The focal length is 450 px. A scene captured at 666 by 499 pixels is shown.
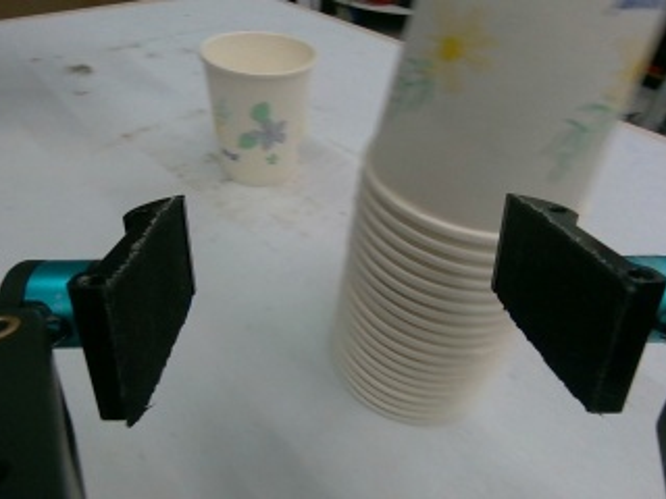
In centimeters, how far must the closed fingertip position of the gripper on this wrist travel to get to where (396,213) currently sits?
3.1

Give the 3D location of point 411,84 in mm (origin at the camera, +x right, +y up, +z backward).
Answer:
(21, 45, -123)

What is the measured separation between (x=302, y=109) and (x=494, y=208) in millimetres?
191

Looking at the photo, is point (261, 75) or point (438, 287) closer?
point (438, 287)

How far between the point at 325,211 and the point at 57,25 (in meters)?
0.442

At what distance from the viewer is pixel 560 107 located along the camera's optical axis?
10.5cm

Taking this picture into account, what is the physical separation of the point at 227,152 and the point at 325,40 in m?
0.324

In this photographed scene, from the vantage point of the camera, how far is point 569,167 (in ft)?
0.380

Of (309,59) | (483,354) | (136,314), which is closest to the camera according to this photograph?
(136,314)

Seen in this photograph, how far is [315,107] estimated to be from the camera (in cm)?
40.4

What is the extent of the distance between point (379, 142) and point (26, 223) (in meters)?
0.224

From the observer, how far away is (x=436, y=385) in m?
0.170

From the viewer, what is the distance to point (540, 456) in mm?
186

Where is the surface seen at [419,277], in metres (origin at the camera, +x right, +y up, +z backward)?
(0.026, -0.009, -0.140)

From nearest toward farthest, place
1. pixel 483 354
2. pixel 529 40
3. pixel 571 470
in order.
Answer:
pixel 529 40 < pixel 483 354 < pixel 571 470

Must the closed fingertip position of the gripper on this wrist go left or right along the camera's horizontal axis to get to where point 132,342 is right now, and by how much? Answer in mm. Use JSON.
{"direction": "left", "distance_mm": 35}

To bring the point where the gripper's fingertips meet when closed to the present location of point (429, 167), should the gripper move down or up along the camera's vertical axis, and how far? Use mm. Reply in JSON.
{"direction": "up", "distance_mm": 28}

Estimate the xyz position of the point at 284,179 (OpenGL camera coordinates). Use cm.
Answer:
(-3.4, 4.8, -31.1)

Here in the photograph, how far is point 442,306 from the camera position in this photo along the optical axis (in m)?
0.143

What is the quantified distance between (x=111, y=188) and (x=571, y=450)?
28.7cm

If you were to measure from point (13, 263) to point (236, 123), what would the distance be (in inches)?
5.69

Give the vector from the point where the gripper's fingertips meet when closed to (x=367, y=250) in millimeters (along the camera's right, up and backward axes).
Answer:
(9, 6, -40)

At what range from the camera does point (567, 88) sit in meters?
0.103

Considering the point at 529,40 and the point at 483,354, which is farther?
the point at 483,354

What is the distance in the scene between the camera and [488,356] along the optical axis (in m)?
0.164

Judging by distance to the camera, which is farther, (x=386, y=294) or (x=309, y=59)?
(x=309, y=59)

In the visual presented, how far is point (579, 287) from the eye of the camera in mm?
77
